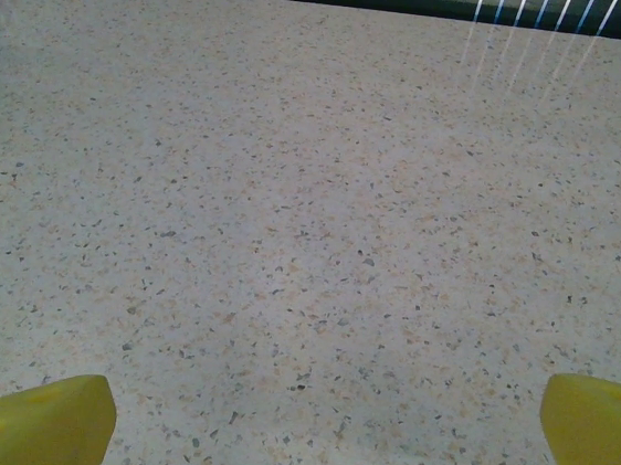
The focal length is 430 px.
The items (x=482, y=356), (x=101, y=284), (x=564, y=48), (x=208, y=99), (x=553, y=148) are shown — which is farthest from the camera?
(x=564, y=48)

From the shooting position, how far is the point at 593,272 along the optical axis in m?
0.208

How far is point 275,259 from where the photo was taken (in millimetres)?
211

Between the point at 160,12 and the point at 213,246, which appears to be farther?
the point at 160,12

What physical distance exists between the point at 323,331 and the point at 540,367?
9.2cm

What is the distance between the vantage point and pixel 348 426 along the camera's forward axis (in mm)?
161

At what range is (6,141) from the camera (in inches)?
10.42

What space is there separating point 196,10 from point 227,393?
1.126 ft

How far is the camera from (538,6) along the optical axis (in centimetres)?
38.5

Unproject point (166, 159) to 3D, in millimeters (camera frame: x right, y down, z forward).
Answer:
(-85, -43, 257)

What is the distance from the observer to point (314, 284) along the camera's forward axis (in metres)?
0.202

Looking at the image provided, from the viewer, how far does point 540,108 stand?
29.7cm

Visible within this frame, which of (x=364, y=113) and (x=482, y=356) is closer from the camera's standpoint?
(x=482, y=356)

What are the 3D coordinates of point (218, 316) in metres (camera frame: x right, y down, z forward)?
(-0.040, 0.037, 0.191)

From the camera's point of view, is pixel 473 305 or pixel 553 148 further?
pixel 553 148

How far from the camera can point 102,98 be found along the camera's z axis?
29.5cm

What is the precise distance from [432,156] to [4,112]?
0.907ft

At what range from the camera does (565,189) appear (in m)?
0.246

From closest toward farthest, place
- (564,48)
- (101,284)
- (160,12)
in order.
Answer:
(101,284)
(564,48)
(160,12)

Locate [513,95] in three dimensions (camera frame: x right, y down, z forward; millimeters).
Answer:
(146, -98, 306)

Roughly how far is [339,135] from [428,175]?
0.061 metres

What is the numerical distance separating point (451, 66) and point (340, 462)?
0.292 meters

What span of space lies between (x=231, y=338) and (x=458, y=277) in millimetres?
109
